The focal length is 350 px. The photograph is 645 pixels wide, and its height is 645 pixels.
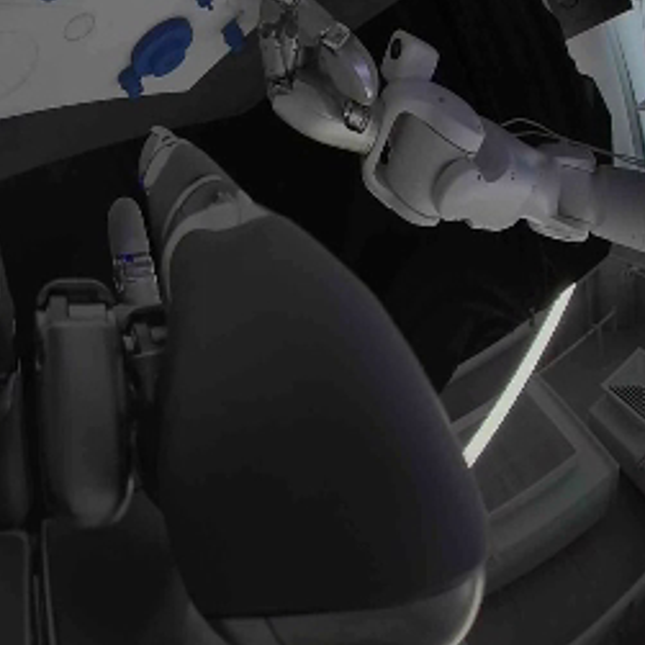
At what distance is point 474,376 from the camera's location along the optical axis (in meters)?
2.571

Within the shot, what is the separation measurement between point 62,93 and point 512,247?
143.1cm

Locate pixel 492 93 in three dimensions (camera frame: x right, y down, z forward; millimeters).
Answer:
(704, -668, 1187)

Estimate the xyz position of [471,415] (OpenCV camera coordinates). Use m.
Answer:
(1.049, 0.517, 2.355)

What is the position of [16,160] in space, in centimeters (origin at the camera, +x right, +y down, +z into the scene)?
(-29.6, -12.7, 23.1)

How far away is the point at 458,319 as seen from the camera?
1.247 meters

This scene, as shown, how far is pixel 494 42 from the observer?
117.1cm

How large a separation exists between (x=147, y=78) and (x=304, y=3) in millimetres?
177

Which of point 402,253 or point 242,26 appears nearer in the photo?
point 242,26

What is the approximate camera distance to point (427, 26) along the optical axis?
1090 millimetres

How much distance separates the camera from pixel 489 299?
4.120 feet

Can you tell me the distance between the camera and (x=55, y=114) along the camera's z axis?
0.219m

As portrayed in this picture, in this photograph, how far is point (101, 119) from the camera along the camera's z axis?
0.987 ft

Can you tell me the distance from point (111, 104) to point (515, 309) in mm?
1435

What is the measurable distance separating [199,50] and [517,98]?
1.398 metres

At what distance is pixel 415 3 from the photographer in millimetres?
1063

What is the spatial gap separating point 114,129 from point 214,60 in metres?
0.150

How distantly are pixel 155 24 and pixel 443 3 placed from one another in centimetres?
132.3

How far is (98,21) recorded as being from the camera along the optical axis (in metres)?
0.160
